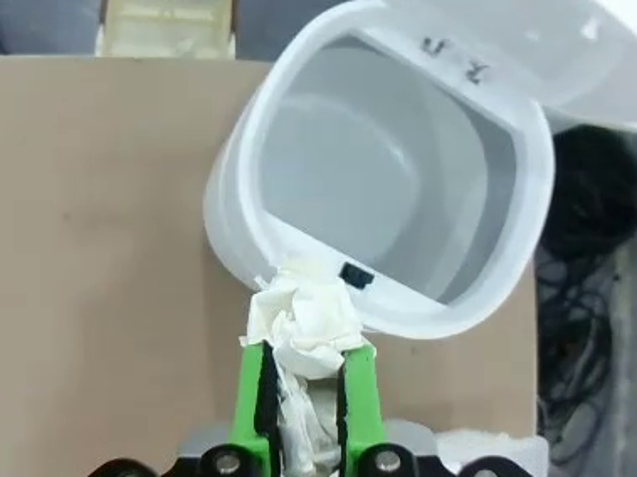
closer: the spot at (73, 15) or the spot at (74, 343) = The spot at (74, 343)
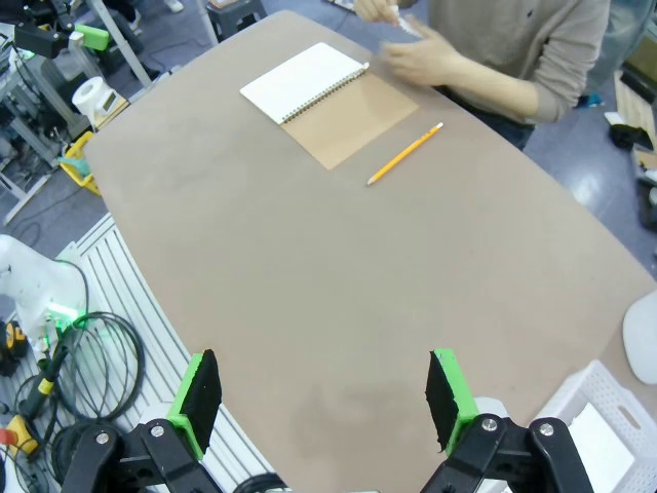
closer: the spot at (509, 278) or the spot at (75, 74) = The spot at (509, 278)
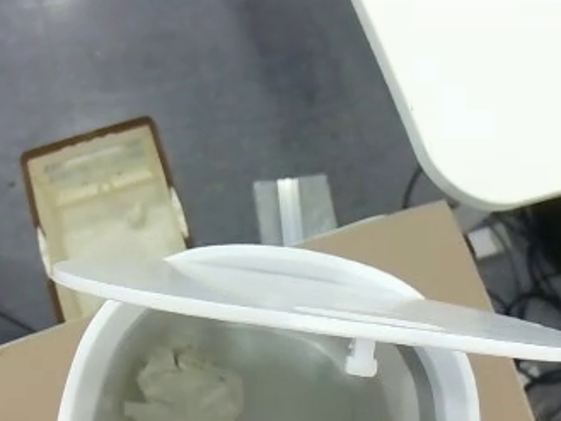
closer: the spot at (120, 225) or the spot at (382, 247) = The spot at (382, 247)
